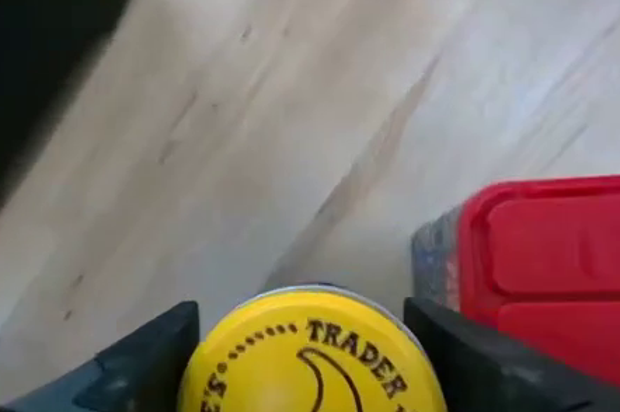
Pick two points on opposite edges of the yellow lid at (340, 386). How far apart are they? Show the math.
Physical span ≈ 4.4 cm
Opposite edges: (181, 386), (438, 386)
Span in the image = 438 − 181 = 257 px
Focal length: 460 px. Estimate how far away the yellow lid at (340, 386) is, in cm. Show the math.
Distance = focal length × physical span / span in the image = 460 × 4.4 / 257 = 7.9 cm
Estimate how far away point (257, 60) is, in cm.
19.9
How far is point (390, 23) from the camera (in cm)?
18.8
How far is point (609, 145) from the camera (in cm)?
16.9
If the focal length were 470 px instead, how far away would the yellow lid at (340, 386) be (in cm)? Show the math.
Distance = focal length × physical span / span in the image = 470 × 4.4 / 257 = 8.0 cm
